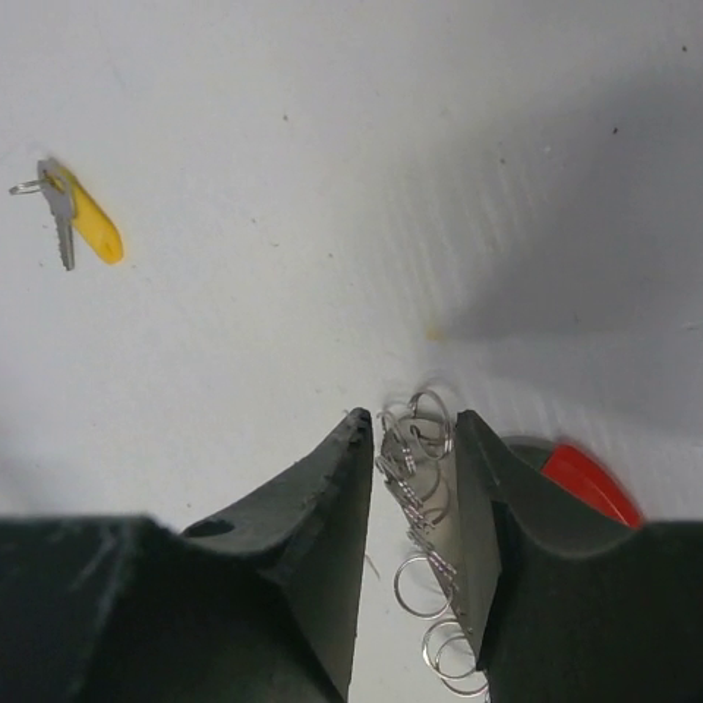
Question: How much lateral travel brings the tool tip in line with the tiny yellow-headed metal key at pixel (73, 208)? Reply in plain English.
Answer: Looks like 14.7 cm to the left.

Question: I need the approach-axis distance from the fingertips to the tiny yellow-headed metal key at pixel (73, 208). Reply in plain English.
Answer: 12.0 cm from the fingertips.

